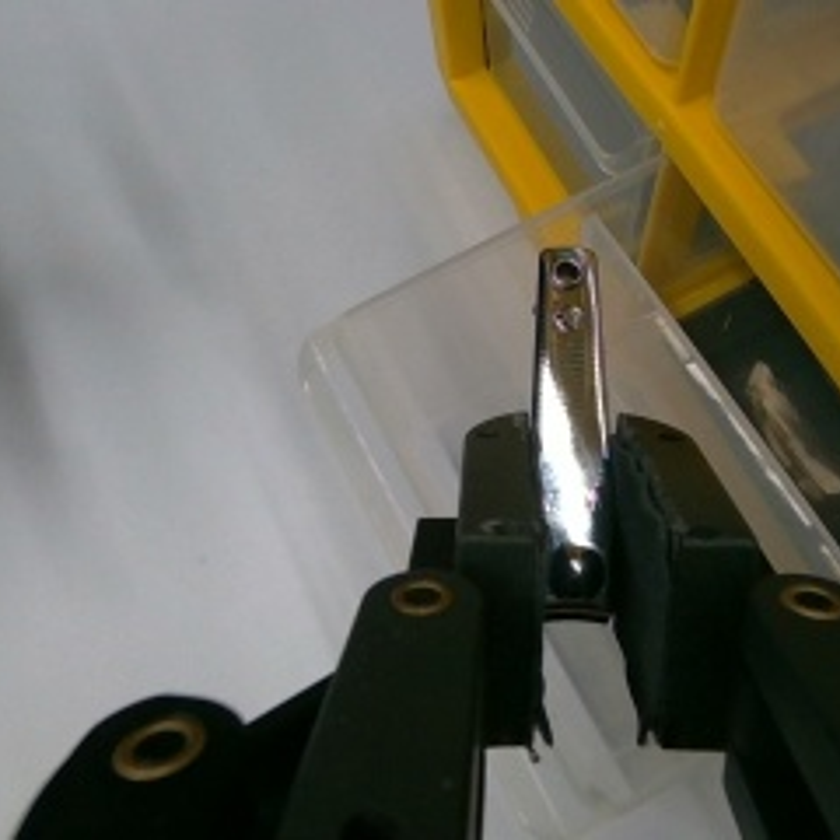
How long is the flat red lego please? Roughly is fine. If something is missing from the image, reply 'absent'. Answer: absent
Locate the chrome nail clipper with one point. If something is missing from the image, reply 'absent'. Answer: (572, 411)
